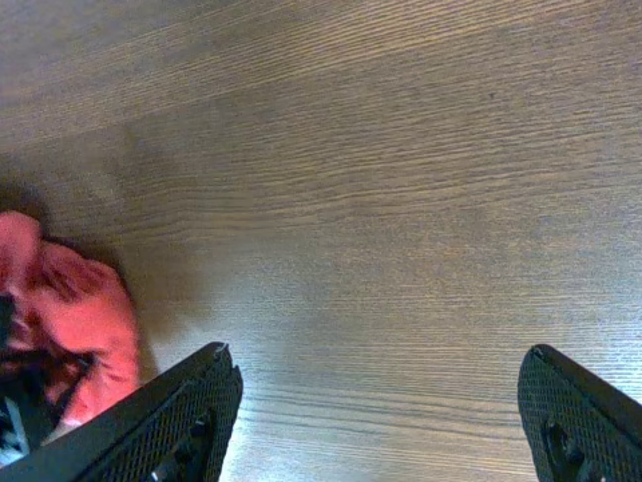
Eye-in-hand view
the orange-red cloth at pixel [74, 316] forward distance from tips along the gripper's pointing direction: 224 millimeters
the orange-red cloth lateral offset from jaws: 252 millimeters to the left
